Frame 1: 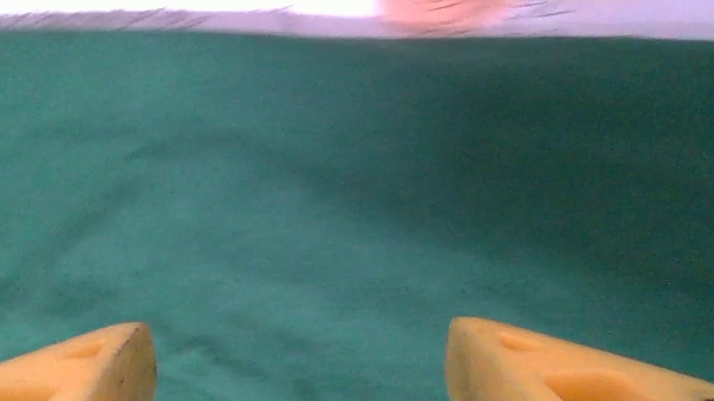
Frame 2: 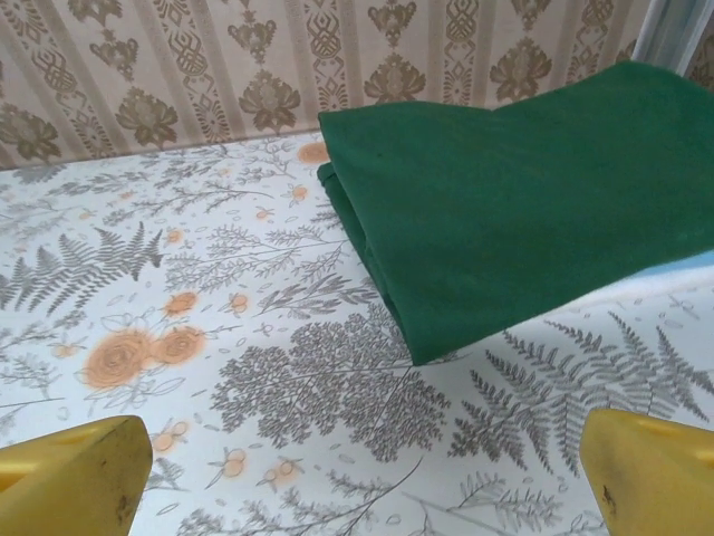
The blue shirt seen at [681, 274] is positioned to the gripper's right.
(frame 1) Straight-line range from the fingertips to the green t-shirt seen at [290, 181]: 70 millimeters.
